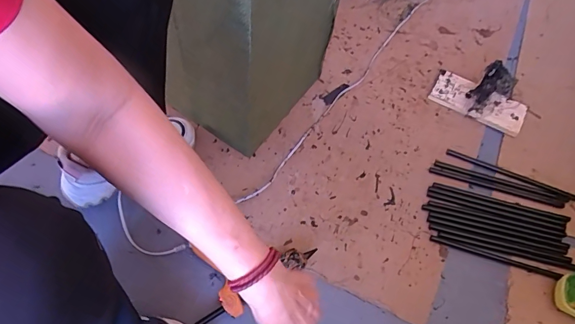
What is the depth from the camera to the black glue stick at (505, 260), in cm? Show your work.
Edges: (429, 237), (561, 277)
Actual size across the line of sight ≈ 26.0 cm
Size in pixels = √((561 - 429)² + (277 - 237)²) = 138 px
Focal length ≈ 390 px
Distance from the camera = focal length · actual size / size in pixels = 390 · 26.0 / 138 = 73.5 cm
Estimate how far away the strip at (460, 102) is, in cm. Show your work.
Edges: (434, 83), (523, 123)
Actual size across the line of sight ≈ 20.9 cm
Size in pixels = √((523 - 434)² + (123 - 83)²) = 98 px
Distance from the camera = focal length · actual size / size in pixels = 390 · 20.9 / 98 = 83.2 cm
